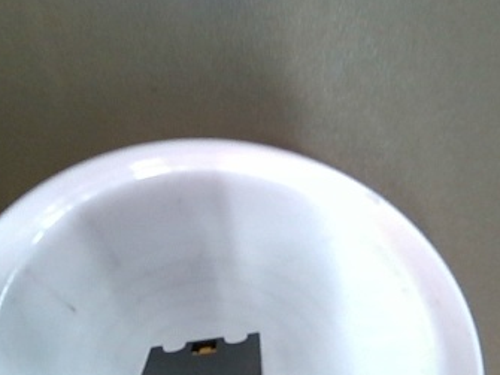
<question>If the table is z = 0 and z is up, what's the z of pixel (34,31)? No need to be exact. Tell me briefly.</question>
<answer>It's 0.00 meters up.</answer>
